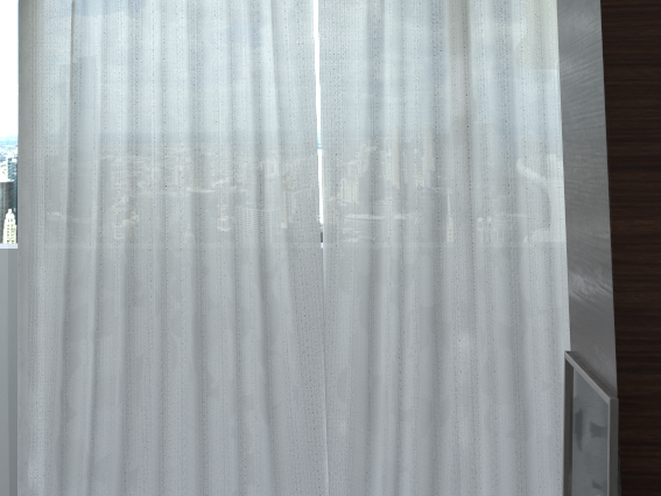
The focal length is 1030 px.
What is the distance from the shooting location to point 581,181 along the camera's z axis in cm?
235

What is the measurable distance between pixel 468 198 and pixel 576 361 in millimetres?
1355

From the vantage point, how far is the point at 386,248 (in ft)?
12.6

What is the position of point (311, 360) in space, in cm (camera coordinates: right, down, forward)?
(-7, 40, 384)

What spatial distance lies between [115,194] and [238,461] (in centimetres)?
107

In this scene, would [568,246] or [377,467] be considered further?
[377,467]

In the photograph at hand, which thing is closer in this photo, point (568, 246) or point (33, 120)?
point (568, 246)

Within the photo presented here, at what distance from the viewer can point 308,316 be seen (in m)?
3.84

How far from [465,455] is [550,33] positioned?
5.01 ft

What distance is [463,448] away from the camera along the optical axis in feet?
12.6

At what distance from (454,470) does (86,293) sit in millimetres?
1473

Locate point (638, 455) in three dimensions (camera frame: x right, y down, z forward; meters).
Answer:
(0.58, 0.39, 2.12)

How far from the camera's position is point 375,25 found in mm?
3684

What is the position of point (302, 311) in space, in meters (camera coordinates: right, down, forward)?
(-0.10, 0.22, 3.83)

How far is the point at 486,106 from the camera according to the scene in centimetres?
378

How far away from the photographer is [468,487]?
3849 mm

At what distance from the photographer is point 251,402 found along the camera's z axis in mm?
3889

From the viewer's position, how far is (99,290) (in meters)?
3.85

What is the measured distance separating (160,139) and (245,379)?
931mm

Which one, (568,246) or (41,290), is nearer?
(568,246)

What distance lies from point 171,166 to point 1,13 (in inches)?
38.1
